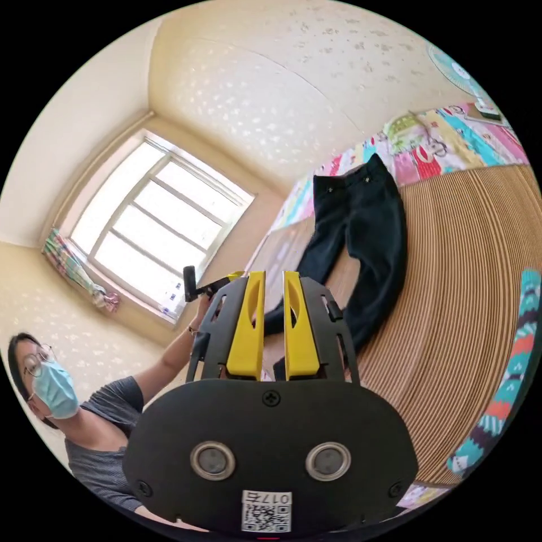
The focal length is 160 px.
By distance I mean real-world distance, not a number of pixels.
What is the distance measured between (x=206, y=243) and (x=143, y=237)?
2.121 ft

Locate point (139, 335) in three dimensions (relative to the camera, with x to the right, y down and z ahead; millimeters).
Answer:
(-1173, 531, 1087)

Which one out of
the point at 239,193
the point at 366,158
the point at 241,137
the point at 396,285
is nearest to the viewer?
the point at 396,285

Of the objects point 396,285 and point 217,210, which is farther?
point 217,210

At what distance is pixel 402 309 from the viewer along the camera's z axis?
0.229 meters

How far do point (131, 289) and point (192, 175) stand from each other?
1.303 meters

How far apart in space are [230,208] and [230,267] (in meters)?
0.666

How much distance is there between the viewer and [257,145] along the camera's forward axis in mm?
1106

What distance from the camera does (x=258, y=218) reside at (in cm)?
145.9

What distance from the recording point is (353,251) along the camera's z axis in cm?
37.2

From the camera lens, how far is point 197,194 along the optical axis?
141.6 centimetres

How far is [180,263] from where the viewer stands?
4.487 feet

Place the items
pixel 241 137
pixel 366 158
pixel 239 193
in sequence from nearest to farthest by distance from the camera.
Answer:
1. pixel 366 158
2. pixel 241 137
3. pixel 239 193

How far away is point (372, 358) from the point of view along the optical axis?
0.234m

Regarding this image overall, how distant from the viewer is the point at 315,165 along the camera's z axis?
1.057m

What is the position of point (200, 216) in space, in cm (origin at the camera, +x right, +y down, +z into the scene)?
(-69.0, -59.2, 143.5)

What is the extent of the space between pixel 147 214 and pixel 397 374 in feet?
6.226

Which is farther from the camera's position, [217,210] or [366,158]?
[217,210]

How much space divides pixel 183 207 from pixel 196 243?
0.398 m

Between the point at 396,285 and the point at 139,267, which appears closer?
the point at 396,285

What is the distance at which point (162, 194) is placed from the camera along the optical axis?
1261 millimetres

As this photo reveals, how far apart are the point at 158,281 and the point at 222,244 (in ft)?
2.326

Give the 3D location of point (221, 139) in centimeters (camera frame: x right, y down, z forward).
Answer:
(-46.0, -129.4, 114.1)
